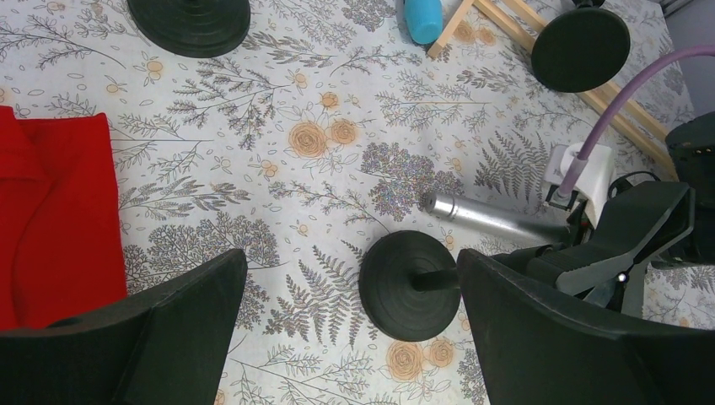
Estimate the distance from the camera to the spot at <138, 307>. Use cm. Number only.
8.3
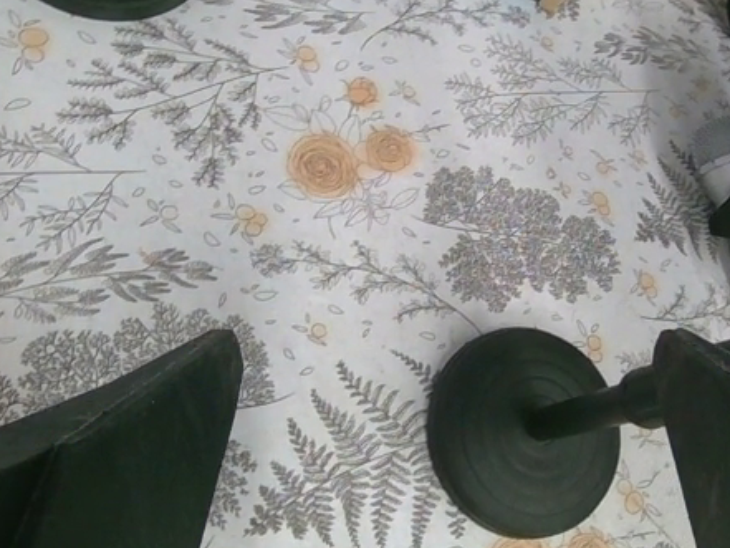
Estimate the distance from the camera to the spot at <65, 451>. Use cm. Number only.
8.8
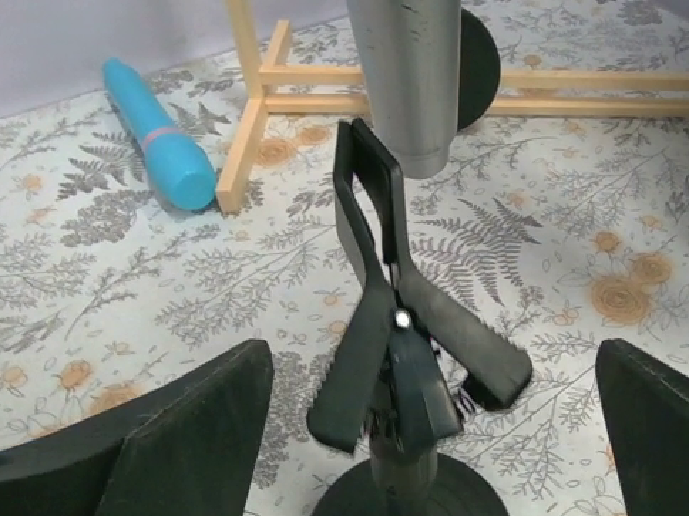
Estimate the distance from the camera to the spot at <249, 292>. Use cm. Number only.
44.2
